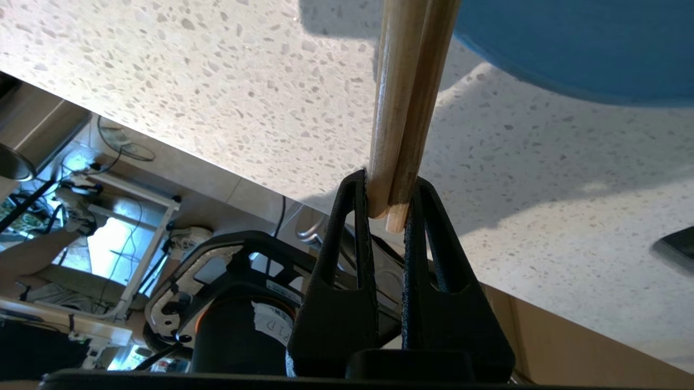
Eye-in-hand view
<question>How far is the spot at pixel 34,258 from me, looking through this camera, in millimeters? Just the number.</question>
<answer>1504</answer>
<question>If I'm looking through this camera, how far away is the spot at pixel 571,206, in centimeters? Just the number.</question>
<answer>19.3</answer>
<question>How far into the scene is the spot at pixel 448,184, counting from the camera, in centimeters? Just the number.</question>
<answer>18.7</answer>
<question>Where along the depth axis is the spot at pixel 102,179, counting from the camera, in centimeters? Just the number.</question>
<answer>141.6</answer>
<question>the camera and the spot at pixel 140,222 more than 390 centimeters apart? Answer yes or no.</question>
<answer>no</answer>
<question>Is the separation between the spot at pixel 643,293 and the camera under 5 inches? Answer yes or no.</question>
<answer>no</answer>
